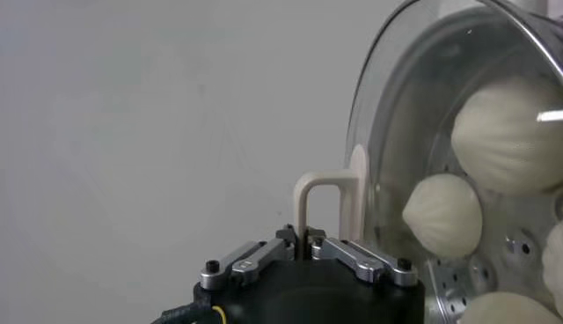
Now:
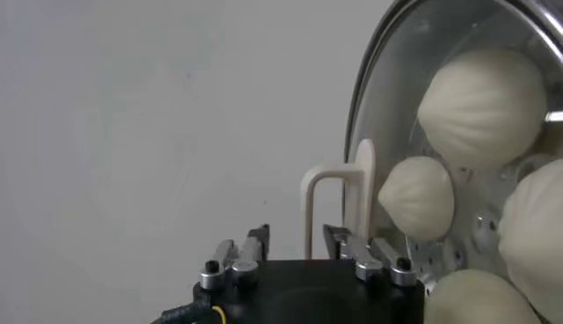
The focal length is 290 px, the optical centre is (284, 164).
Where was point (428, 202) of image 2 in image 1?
[456, 220]
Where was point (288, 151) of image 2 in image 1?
[303, 161]
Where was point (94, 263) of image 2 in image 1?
[110, 269]
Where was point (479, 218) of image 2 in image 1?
[510, 240]
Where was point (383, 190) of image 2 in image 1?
[407, 207]
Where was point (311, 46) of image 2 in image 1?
[328, 56]
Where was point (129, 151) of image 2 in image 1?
[147, 159]
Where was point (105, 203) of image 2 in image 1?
[122, 210]
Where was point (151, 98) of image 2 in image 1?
[169, 106]
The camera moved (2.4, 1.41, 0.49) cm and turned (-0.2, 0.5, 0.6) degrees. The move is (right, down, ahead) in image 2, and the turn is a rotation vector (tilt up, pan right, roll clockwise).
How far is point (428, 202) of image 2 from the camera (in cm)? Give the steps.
Same point in image 1: (456, 220)
Lens distortion: small
Without the rotation = (456, 220) rotated by (0.2, -0.5, -0.6) degrees = (453, 217)
Disparity in x = 453 − 428 = 25 px
Pixels from centre = 453 − 284 = 169 px
Depth = (focal length × move right − pixels from centre × move ahead) ÷ disparity = (290 × 2.4 − 169 × 0.49) ÷ 25 = (696 − 82.81) ÷ 25 = 613.19 ÷ 25 = 24.5 cm
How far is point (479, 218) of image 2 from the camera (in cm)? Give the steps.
Same point in image 1: (510, 240)
Lens distortion: small
Without the rotation = (510, 240) rotated by (0.2, -0.5, -0.6) degrees = (507, 236)
Disparity in x = 507 − 479 = 28 px
Pixels from centre = 507 − 284 = 223 px
Depth = (focal length × move right − pixels from centre × move ahead) ÷ disparity = (290 × 2.4 − 223 × 0.49) ÷ 28 = (696 − 109.27) ÷ 28 = 586.73 ÷ 28 = 21.0 cm
